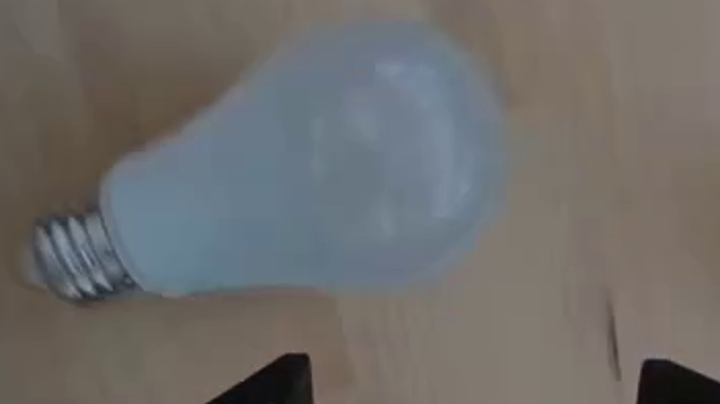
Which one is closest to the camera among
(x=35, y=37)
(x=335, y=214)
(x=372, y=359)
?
(x=335, y=214)

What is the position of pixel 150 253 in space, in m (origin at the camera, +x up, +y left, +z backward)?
(-0.010, 0.041, -0.134)

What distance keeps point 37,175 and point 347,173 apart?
3.02 inches

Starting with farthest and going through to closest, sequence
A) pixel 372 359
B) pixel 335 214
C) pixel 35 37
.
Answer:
pixel 372 359 → pixel 35 37 → pixel 335 214

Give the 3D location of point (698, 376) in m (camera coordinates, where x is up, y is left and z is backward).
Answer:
(-0.025, -0.048, -0.090)

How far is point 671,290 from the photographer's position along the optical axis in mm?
207

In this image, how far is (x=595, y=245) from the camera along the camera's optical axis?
0.646 ft

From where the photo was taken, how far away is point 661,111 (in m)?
0.20

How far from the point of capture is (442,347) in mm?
189

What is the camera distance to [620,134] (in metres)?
0.19

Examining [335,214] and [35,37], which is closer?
[335,214]

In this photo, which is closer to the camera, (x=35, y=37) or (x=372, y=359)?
(x=35, y=37)

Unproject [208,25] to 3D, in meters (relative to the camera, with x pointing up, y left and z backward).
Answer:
(0.040, 0.035, -0.161)

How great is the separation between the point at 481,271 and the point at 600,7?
0.265 ft

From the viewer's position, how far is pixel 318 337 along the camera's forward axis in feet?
0.59

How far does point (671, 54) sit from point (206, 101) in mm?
133

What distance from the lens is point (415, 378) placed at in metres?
0.19

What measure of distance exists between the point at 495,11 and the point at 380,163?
0.08 meters

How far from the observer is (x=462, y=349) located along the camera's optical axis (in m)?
0.19

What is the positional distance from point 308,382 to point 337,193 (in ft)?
0.12

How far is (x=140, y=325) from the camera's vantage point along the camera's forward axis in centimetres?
16.6

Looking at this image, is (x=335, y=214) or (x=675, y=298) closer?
(x=335, y=214)

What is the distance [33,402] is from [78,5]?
93 mm
